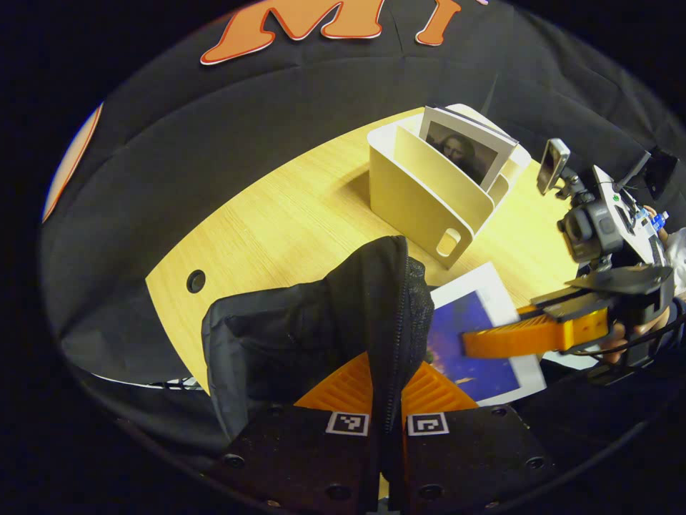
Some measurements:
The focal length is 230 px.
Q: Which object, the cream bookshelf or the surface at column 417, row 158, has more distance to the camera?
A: The surface at column 417, row 158
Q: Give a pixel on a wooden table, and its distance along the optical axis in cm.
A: column 267, row 236, 47.2 centimeters
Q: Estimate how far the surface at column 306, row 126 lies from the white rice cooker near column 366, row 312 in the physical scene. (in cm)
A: Not in this picture
